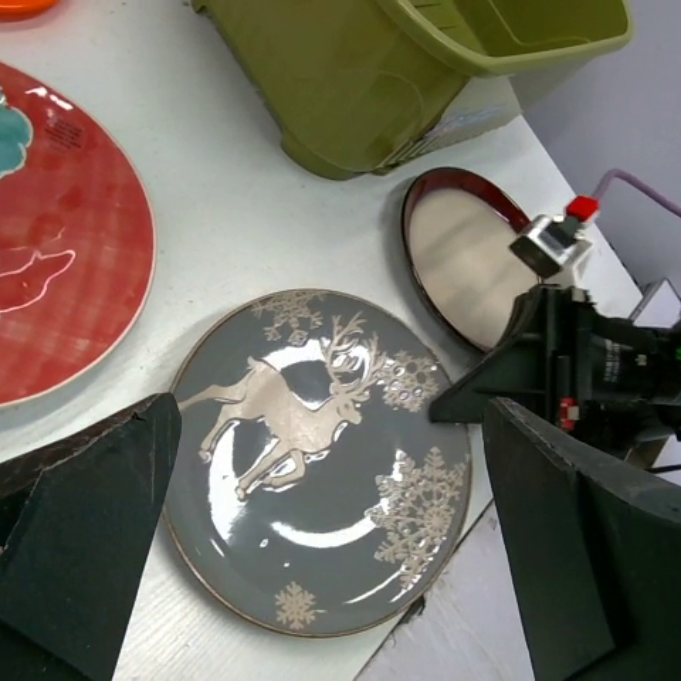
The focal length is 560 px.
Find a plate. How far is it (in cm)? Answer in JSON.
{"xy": [319, 493], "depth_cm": 36.9}
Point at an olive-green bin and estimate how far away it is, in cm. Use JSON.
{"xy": [356, 78], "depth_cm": 36.7}
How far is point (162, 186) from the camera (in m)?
0.39
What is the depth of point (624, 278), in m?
0.71
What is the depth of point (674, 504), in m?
0.08
